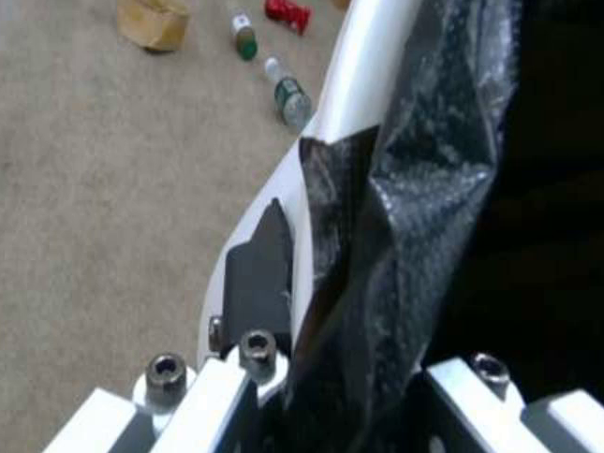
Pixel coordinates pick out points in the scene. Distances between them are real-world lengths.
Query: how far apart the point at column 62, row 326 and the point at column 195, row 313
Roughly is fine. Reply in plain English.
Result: Looks like 6 inches.
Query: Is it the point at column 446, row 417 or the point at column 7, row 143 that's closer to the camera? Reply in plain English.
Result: The point at column 446, row 417 sits closer.
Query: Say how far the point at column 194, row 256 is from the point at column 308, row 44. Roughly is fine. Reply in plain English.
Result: About 29 inches apart.
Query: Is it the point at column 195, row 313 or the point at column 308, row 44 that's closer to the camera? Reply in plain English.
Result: The point at column 195, row 313.
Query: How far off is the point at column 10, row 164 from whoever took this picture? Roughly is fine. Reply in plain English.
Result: 25 inches or so.
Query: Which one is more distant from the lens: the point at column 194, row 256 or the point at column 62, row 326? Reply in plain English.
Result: That would be the point at column 194, row 256.
